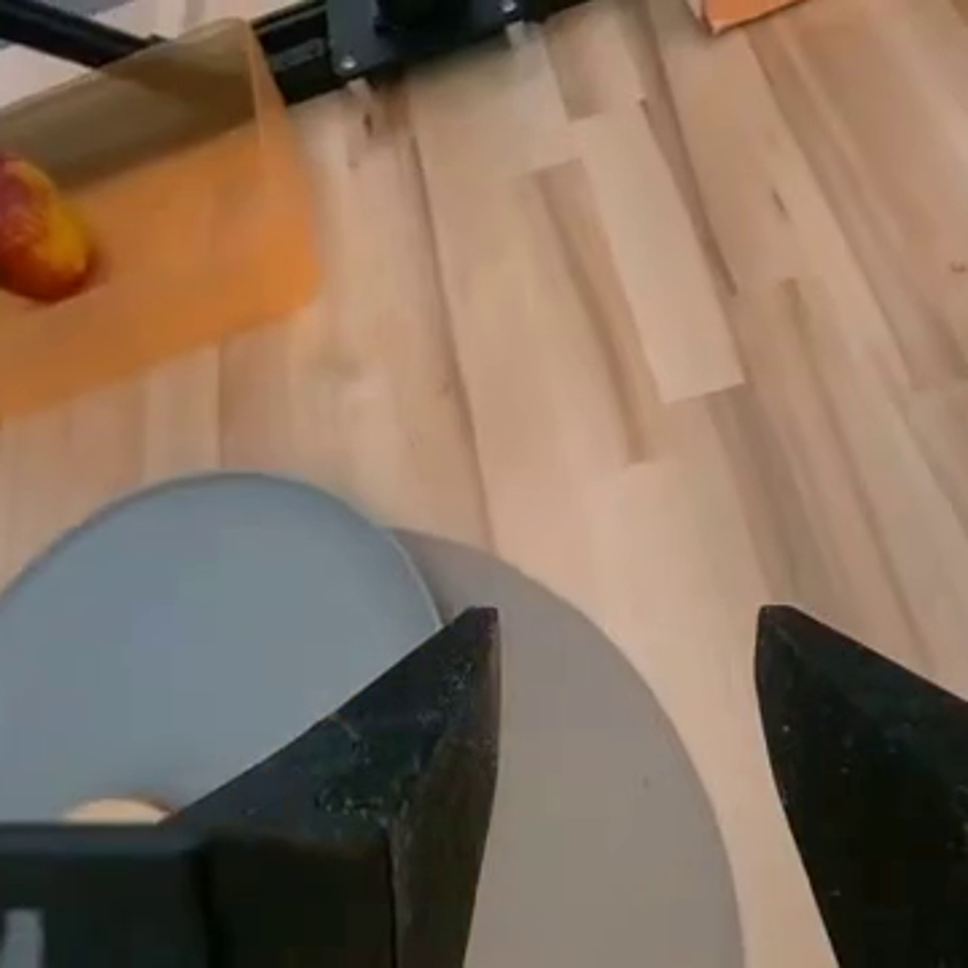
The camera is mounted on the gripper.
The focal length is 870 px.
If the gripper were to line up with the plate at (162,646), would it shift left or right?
Left.
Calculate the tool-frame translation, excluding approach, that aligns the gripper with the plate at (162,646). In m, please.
0.201 m to the left, then 0.163 m down.
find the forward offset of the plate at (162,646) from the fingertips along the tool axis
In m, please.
0.269 m.
